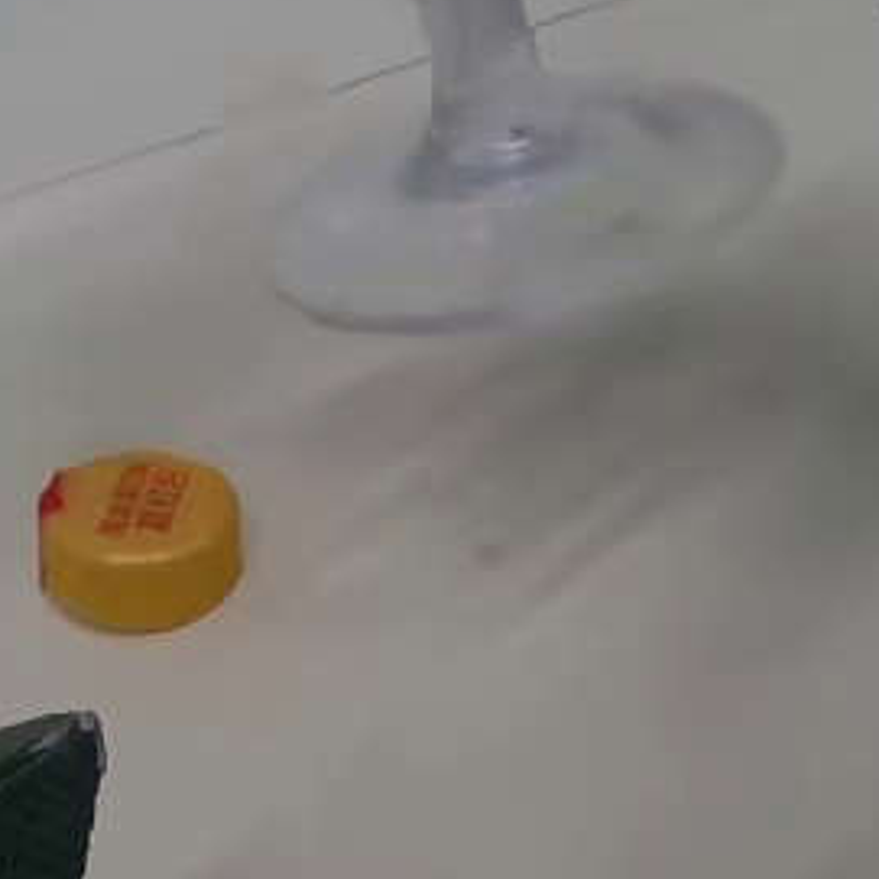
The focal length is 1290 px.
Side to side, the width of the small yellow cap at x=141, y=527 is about 2.9 cm.
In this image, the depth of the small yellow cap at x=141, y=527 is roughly 18.6 cm.
